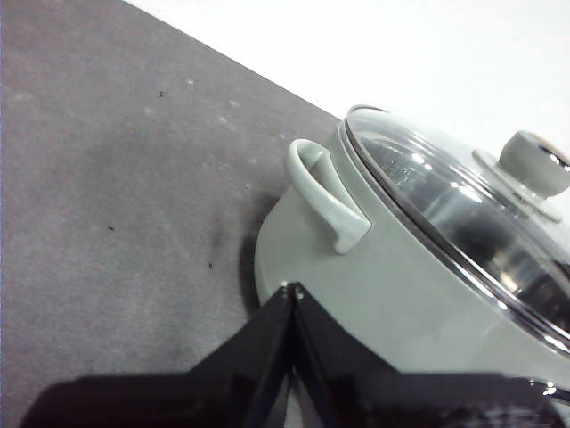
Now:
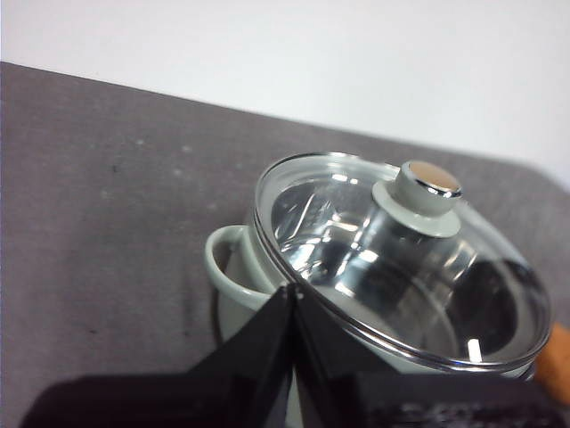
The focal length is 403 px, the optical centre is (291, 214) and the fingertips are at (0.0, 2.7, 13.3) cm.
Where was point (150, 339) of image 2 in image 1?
[172, 257]
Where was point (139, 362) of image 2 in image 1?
[155, 276]
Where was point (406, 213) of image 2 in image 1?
[513, 181]
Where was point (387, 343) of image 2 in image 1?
[486, 287]
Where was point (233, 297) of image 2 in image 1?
[313, 201]
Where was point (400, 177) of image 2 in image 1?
[515, 141]
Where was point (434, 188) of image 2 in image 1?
[556, 156]
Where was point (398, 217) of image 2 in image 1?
[507, 181]
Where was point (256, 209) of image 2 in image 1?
[346, 128]
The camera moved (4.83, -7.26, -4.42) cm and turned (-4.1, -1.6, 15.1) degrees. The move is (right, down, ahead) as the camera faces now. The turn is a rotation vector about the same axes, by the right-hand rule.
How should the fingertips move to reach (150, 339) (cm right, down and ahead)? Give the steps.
In image 1: (172, 257)
Lens distortion: small
Without the rotation = (172, 257) rotated by (4.1, 1.6, -15.1) degrees = (196, 256)
Parallax in y = 256 - 339 = -83 px
Pixels from centre = 256 - 214 = 42 px
Depth = (focal length * move down - pixels from centre * move ahead) / parallax = (403 * (-7.26) - 42 * (-4.42)) / (-83) = (-2925.78 - (-185.64)) / (-83) = -2740.14 / (-83) = 33.0 cm
Right of the camera: about -11.4 cm
Down from the camera: about 10.1 cm
From the fingertips = (right, down, depth) - fingertips = (-11.4, 10.1, 33.0) - (0.0, 2.7, 13.3) = (-11.4, 7.4, 19.7) cm
Between the fingers? no
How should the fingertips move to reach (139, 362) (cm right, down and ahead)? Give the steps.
In image 1: (155, 276)
Lens distortion: small
Without the rotation = (155, 276) rotated by (4.1, 1.6, -15.1) degrees = (185, 278)
Parallax in y = 278 - 362 = -84 px
Pixels from centre = 278 - 214 = 64 px
Depth = (focal length * move down - pixels from centre * move ahead) / parallax = (403 * (-7.26) - 64 * (-4.42)) / (-84) = (-2925.78 - (-282.88)) / (-84) = -2642.9 / (-84) = 31.5 cm
Right of the camera = (x - centre x) * depth / focal length = (139 - 291) * 31.5 / 403 = -11.9 cm
Down from the camera = (y - centre y) * depth / focal length = (362 - 214) * 31.5 / 403 = 11.6 cm
From the fingertips = (right, down, depth) - fingertips = (-11.9, 11.6, 31.5) - (0.0, 2.7, 13.3) = (-11.9, 8.9, 18.2) cm
Between the fingers? no
